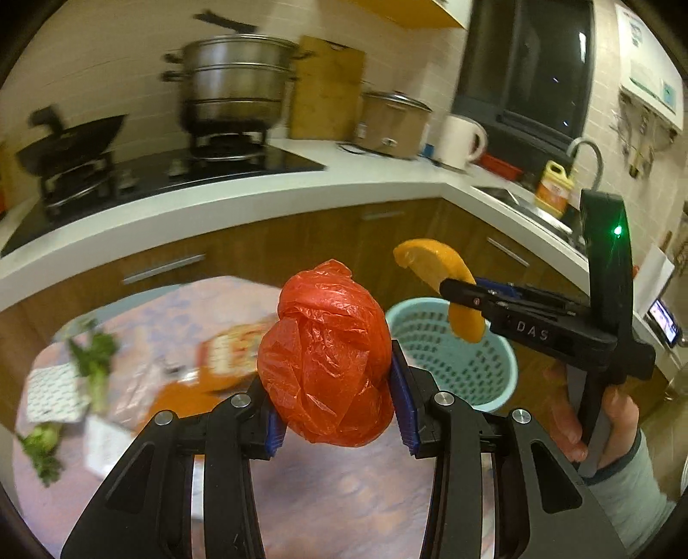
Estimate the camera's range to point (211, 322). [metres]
around 0.298 m

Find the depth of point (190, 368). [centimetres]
around 24.2 cm

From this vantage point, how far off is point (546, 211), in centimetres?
around 83.8 cm

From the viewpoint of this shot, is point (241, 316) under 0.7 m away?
yes

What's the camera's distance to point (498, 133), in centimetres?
around 99.2 cm

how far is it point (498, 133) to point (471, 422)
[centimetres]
around 142.2 cm

